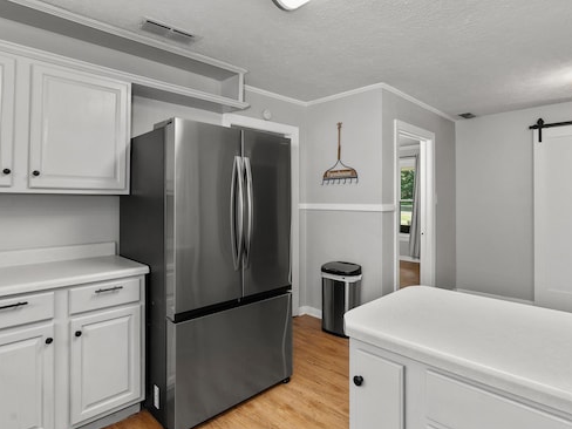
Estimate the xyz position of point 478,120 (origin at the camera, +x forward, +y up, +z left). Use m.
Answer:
(4.56, 1.30, -2.65)

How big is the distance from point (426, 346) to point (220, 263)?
52.7 inches

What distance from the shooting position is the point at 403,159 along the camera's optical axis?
23.9ft

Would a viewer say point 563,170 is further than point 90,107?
Yes

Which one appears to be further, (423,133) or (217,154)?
(423,133)

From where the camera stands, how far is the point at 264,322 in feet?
7.77

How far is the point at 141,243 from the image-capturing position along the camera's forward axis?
2.19m

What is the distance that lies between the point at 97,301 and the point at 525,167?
4792mm

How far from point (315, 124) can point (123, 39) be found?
2.18 metres

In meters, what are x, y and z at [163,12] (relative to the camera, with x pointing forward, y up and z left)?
(1.99, 1.22, 0.74)

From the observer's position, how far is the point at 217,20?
207 cm

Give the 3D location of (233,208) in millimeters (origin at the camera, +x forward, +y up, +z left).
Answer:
(2145, 44, 331)

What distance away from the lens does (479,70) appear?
9.60 ft

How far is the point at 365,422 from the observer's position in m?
1.21

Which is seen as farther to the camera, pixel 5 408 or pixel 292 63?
pixel 292 63

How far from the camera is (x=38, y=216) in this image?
218 cm

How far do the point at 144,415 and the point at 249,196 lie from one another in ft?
5.03

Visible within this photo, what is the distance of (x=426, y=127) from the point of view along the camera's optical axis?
4.03m

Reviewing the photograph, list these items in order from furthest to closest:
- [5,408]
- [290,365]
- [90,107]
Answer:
[290,365] > [90,107] > [5,408]

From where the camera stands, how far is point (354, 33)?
224 cm

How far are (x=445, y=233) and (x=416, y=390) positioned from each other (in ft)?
12.8

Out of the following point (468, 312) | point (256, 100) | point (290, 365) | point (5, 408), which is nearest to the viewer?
point (468, 312)

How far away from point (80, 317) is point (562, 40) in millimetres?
3609
